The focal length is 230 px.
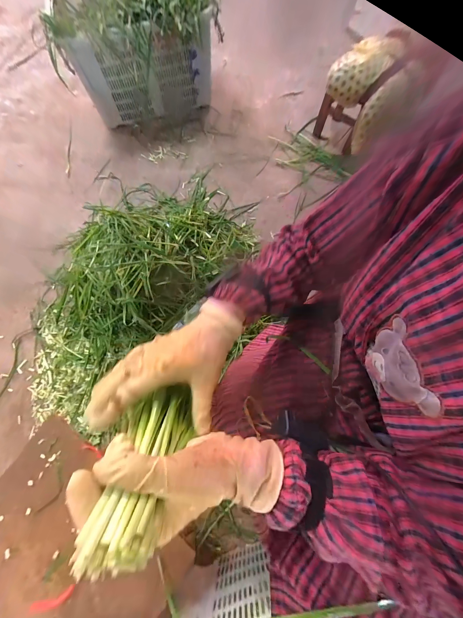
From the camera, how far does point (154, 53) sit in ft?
3.69

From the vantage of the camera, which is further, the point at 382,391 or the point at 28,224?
the point at 28,224

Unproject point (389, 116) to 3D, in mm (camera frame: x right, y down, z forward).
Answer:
(625, -763, 898)

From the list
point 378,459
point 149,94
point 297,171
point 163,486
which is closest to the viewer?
point 163,486

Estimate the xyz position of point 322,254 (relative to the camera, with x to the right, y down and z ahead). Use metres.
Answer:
(0.126, -0.075, 0.312)

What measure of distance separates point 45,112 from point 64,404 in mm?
1548

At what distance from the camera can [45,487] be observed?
0.48 m

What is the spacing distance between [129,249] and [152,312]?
21.4cm

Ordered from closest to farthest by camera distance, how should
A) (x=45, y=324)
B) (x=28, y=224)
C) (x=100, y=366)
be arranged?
(x=100, y=366), (x=45, y=324), (x=28, y=224)

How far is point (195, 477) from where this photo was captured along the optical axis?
7.30 inches

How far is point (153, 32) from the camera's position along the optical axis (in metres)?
1.07

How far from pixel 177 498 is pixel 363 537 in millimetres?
177

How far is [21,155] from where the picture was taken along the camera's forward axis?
1196 millimetres

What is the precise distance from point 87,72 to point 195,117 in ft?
1.73

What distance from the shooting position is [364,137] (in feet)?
3.12

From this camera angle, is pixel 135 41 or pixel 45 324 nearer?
pixel 45 324

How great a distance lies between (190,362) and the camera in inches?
9.86

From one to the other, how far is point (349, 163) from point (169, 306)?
105.2cm

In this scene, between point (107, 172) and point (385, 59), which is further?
point (107, 172)

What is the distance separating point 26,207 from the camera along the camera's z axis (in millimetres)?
938

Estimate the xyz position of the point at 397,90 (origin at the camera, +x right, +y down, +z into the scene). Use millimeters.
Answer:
(617, -810, 840)

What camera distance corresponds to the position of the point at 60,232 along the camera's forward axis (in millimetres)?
1012

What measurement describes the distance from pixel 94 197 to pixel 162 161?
0.41m
